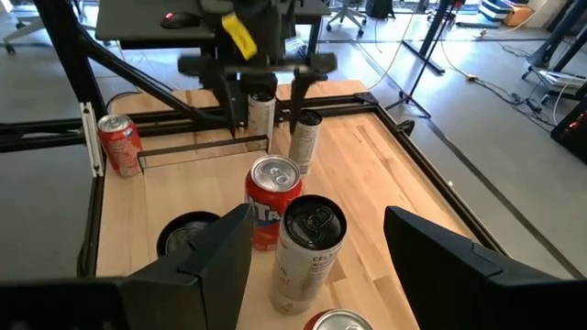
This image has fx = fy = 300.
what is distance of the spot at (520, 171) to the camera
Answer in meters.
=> Around 2.245 m.
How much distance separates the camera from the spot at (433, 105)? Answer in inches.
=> Its depth is about 108.5 in.
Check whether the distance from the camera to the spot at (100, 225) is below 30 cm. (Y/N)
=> N
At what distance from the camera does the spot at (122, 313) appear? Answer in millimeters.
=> It's 36 mm away.
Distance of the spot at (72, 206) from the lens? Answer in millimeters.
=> I'd say 1498 mm.
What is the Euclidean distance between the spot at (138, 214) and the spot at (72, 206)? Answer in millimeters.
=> It's about 1263 mm.
